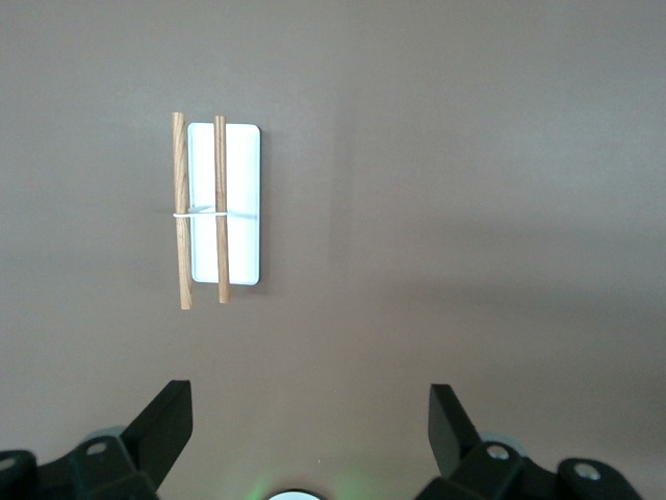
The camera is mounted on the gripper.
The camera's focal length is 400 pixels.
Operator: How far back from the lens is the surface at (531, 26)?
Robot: 0.545 m
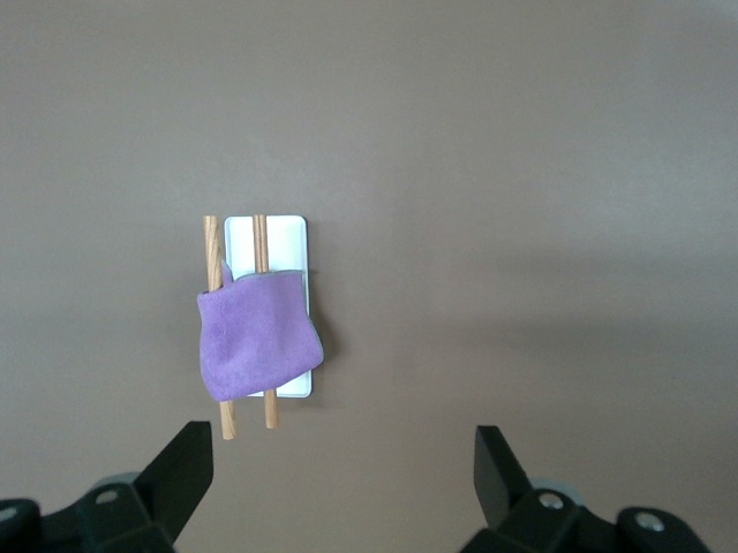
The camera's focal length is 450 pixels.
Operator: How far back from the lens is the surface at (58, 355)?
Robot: 0.629 m
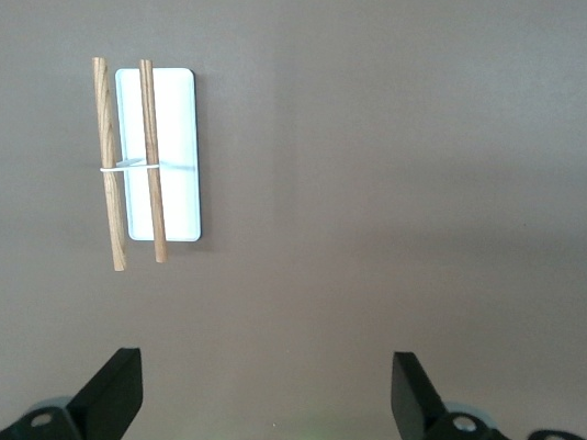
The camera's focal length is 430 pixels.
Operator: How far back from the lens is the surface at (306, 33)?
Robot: 0.552 m
